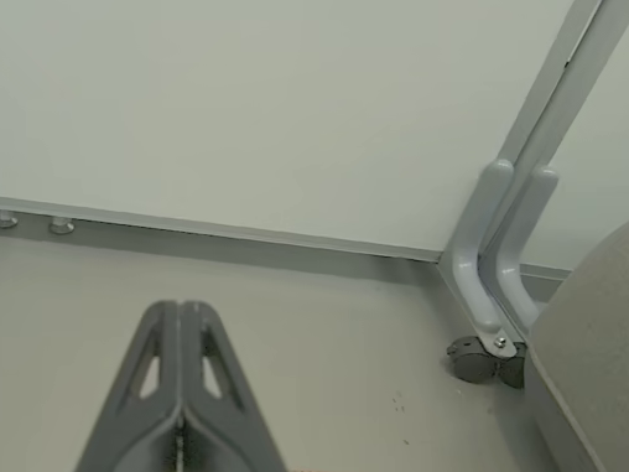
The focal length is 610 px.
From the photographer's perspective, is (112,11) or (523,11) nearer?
(112,11)

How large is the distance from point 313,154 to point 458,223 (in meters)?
0.250

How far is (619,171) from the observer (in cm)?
96.8

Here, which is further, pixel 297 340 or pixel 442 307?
pixel 442 307

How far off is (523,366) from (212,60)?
21.89 inches

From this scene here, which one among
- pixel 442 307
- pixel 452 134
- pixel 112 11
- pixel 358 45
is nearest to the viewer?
pixel 112 11

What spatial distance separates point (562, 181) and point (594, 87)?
5.29 inches

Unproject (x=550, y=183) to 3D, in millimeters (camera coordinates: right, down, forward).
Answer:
(315, -69, 944)

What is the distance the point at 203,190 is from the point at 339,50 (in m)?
0.247

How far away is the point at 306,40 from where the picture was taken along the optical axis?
2.506 feet

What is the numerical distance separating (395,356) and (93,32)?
57.2 cm

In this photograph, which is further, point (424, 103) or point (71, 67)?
point (424, 103)

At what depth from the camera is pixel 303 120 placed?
0.822 metres

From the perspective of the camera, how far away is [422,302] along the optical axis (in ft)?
3.266

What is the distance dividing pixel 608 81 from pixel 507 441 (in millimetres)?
470

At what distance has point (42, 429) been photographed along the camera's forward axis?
59.8 cm

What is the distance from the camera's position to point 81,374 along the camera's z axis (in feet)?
2.212

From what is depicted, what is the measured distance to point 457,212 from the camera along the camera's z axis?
0.953m

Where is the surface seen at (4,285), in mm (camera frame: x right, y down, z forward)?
(-413, 64, 756)

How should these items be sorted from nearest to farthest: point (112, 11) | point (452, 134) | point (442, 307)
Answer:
point (112, 11) < point (452, 134) < point (442, 307)

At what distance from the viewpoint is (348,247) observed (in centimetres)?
95.1

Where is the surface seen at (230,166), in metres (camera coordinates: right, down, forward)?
(-0.112, -0.095, 0.835)

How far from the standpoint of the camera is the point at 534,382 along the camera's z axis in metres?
0.763
